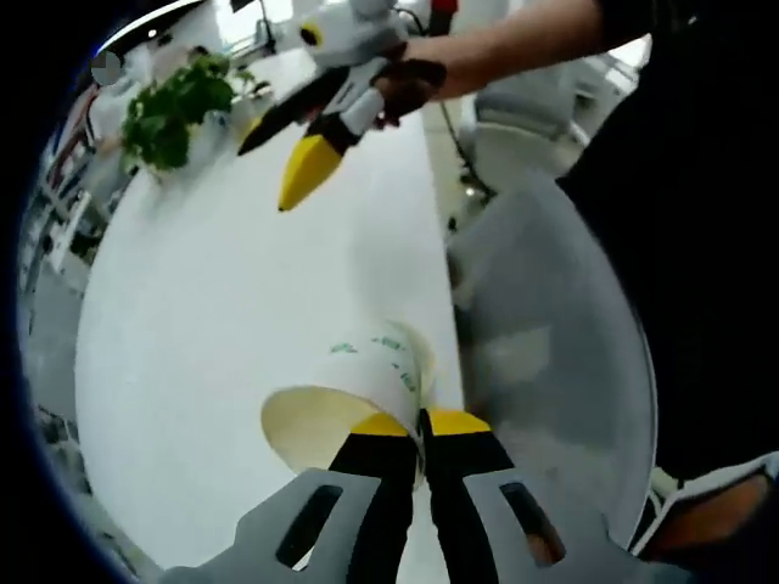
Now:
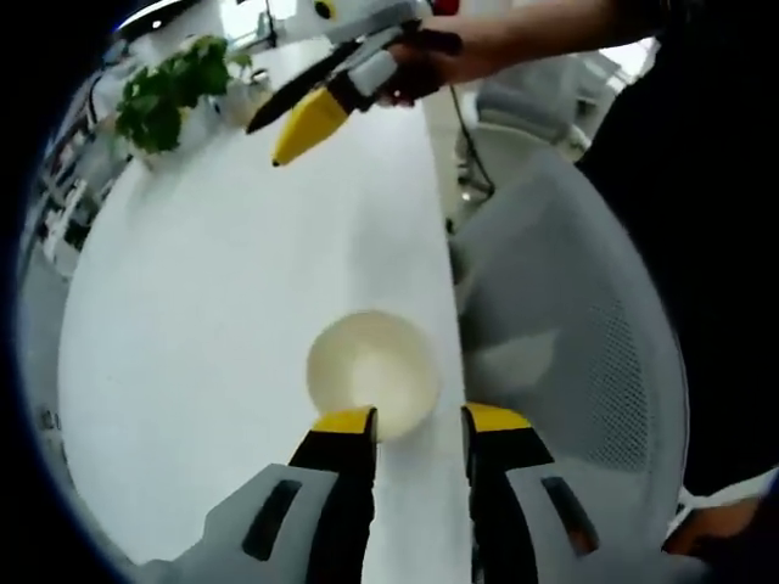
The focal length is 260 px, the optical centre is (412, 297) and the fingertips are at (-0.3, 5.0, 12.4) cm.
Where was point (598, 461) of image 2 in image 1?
[594, 448]
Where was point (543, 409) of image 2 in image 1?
[541, 400]
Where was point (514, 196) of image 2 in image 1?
[505, 209]
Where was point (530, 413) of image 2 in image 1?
[527, 403]
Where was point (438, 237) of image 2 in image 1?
[436, 246]
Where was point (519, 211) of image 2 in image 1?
[510, 223]
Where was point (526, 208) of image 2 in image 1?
[516, 222]
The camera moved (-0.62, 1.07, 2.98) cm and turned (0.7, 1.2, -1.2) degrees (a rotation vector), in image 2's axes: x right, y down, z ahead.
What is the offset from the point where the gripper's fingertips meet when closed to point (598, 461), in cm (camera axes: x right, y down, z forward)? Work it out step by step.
Match in image 1: (594, 448)
Lens distortion: too large to triangulate
Depth by eye ~ 13.1 cm
Right of the camera ~ 14.4 cm
Down from the camera ~ 12.8 cm
Offset = (right, down, depth) - fingertips = (14.4, 12.8, 13.1) - (-0.3, 5.0, 12.4) = (14.7, 7.8, 0.7) cm
Between the fingers? no
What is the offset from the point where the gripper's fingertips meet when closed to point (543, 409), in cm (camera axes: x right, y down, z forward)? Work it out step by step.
Match in image 1: (541, 400)
Lens distortion: too large to triangulate
Depth by eye ~ 19.1 cm
Right of the camera ~ 11.4 cm
Down from the camera ~ 9.8 cm
Offset = (right, down, depth) - fingertips = (11.4, 9.8, 19.1) - (-0.3, 5.0, 12.4) = (11.7, 4.8, 6.7) cm
Between the fingers? no
